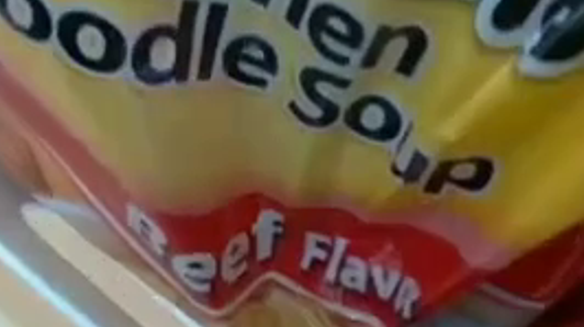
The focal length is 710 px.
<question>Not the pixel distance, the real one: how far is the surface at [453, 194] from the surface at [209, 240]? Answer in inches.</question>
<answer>around 1.1 in</answer>
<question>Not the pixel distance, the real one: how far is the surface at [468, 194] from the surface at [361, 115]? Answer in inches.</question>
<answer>around 0.5 in</answer>
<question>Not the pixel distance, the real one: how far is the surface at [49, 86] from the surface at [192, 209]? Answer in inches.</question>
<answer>around 0.7 in</answer>
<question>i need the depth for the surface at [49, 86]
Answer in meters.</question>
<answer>around 0.071 m</answer>
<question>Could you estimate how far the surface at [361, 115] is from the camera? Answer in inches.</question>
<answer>around 2.6 in</answer>
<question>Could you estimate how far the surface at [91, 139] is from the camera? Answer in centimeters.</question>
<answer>around 7.3 cm</answer>
